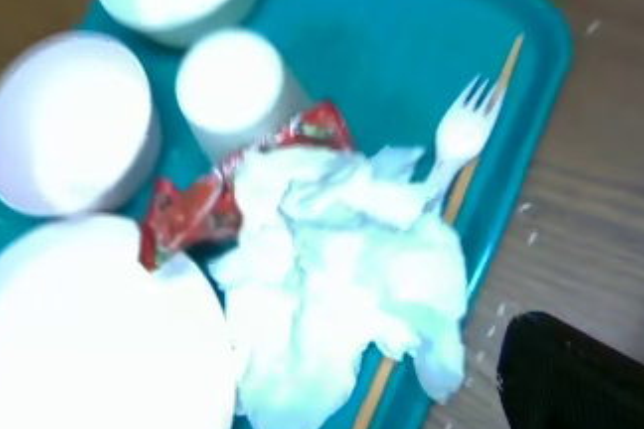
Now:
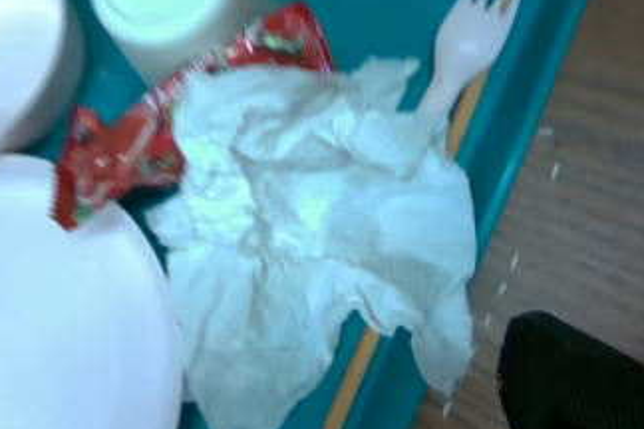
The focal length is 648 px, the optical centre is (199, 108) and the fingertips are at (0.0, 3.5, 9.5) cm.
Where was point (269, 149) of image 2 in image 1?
[306, 211]
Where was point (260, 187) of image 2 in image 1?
[299, 240]
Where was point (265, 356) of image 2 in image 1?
[302, 377]
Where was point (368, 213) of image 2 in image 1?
[383, 264]
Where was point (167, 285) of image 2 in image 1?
[224, 318]
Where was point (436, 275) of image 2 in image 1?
[436, 313]
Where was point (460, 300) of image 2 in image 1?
[455, 335]
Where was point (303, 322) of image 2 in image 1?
[332, 350]
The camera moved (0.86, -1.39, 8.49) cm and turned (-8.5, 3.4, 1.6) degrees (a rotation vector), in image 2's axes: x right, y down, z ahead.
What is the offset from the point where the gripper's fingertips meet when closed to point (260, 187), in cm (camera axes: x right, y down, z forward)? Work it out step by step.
Same point in image 1: (299, 240)
Lens distortion: small
With the camera's turn undone = (299, 240) rotated by (8.5, -3.4, -1.6) degrees = (261, 139)
Shift in y = 139 − 187 = -48 px
Pixels from centre = 139 − 108 = 31 px
Depth = (focal length × move down − pixels from centre × move ahead) ÷ shift = (648 × (-1.39) − 31 × 8.49) ÷ (-48) = (-900.72 − 263.19) ÷ (-48) = -1163.91 ÷ (-48) = 24.2 cm
Right of the camera = (x − centre x) × depth ÷ focal length = (260 − 199) × 24.2 ÷ 648 = 2.3 cm
Down from the camera = (y − centre y) × depth ÷ focal length = (187 − 108) × 24.2 ÷ 648 = 3.0 cm
Offset = (right, down, depth) − fingertips = (2.3, 3.0, 24.2) − (0.0, 3.5, 9.5) = (2.3, -0.5, 14.7) cm
If I closed now, would that point be between the fingertips? no
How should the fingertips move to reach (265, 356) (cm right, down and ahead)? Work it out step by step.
Same point in image 1: (302, 377)
Lens distortion: small
With the camera's turn undone = (302, 377) rotated by (8.5, -3.4, -1.6) degrees = (265, 266)
Shift in y = 266 − 356 = -90 px
Pixels from centre = 266 − 108 = 158 px
Depth = (focal length × move down − pixels from centre × move ahead) ÷ shift = (648 × (-1.39) − 158 × 8.49) ÷ (-90) = (-900.72 − 1341.42) ÷ (-90) = -2242.14 ÷ (-90) = 24.9 cm
Right of the camera = (x − centre x) × depth ÷ focal length = (265 − 199) × 24.9 ÷ 648 = 2.5 cm
Down from the camera = (y − centre y) × depth ÷ focal length = (356 − 108) × 24.9 ÷ 648 = 9.5 cm
Offset = (right, down, depth) − fingertips = (2.5, 9.5, 24.9) − (0.0, 3.5, 9.5) = (2.5, 6.0, 15.4) cm
If I closed now, would that point be between the fingertips? no
